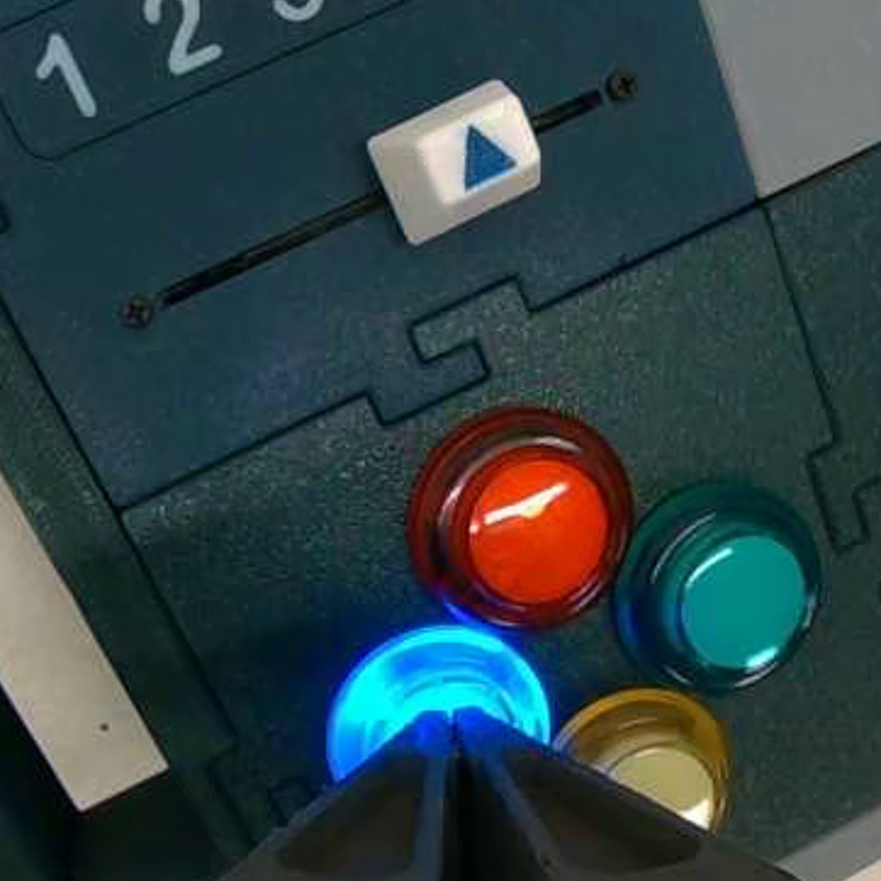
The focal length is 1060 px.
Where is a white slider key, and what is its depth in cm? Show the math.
Position in the image: (453, 159)
Endpoints: (387, 196), (531, 124)
Size in the image = √((531 - 387)² + (196 - 124)²) = 161 px
Real size ≈ 1.9 cm
Depth = focal length · real size / size in the image = 1060 · 1.9 / 161 = 12.5 cm
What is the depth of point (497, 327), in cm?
14.3
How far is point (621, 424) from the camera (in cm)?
15.1
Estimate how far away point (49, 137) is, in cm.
12.6
